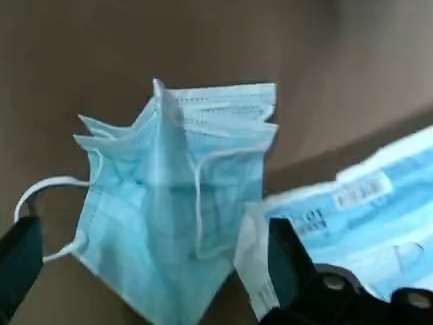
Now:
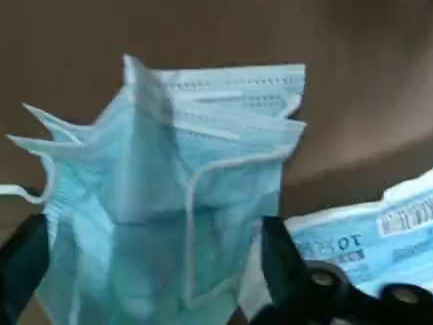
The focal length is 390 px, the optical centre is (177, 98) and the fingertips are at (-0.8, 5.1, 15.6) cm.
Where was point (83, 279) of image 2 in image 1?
[120, 242]
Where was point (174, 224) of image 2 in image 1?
[185, 199]
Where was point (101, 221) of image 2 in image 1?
[132, 199]
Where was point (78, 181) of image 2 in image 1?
[115, 170]
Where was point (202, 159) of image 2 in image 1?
[204, 152]
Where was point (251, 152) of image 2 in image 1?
[239, 147]
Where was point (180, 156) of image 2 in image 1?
[189, 149]
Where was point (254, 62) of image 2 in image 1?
[238, 82]
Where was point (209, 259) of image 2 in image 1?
[211, 227]
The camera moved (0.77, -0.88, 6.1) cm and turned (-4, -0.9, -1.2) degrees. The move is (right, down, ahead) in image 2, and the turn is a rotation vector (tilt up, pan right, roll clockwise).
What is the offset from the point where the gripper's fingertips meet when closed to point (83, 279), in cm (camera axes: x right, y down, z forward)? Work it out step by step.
Same point in image 1: (120, 242)
Lens distortion: small
With the camera's turn undone = (120, 242) rotated by (4, 0.9, 1.2) degrees = (125, 210)
Disparity in y = 210 - 279 = -69 px
Pixels from centre = 210 - 98 = 112 px
Depth = (focal length * move down - pixels from centre * move ahead) / disparity = (390 * (-0.88) - 112 * 6.1) / (-69) = (-343.2 - 683.2) / (-69) = -1026.4 / (-69) = 14.9 cm
Right of the camera = (x - centre x) * depth / focal length = (83 - 177) * 14.9 / 390 = -3.6 cm
Down from the camera = (y - centre y) * depth / focal length = (279 - 98) * 14.9 / 390 = 6.9 cm
Offset = (right, down, depth) - fingertips = (-3.6, 6.9, 14.9) - (-0.8, 5.1, 15.6) = (-2.8, 1.8, -0.7) cm
Between the fingers? no
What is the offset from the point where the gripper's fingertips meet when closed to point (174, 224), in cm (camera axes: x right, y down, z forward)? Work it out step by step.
Same point in image 1: (185, 199)
Lens distortion: small
With the camera's turn undone = (185, 199) rotated by (4, 0.9, 1.2) degrees = (189, 171)
Disparity in y = 171 - 224 = -53 px
Pixels from centre = 171 - 98 = 73 px
Depth = (focal length * move down - pixels from centre * move ahead) / disparity = (390 * (-0.88) - 73 * 6.1) / (-53) = (-343.2 - 445.3) / (-53) = -788.5 / (-53) = 14.9 cm
Right of the camera = (x - centre x) * depth / focal length = (174 - 177) * 14.9 / 390 = -0.1 cm
Down from the camera = (y - centre y) * depth / focal length = (224 - 98) * 14.9 / 390 = 4.8 cm
Offset = (right, down, depth) - fingertips = (-0.1, 4.8, 14.9) - (-0.8, 5.1, 15.6) = (0.7, -0.3, -0.7) cm
Between the fingers? yes
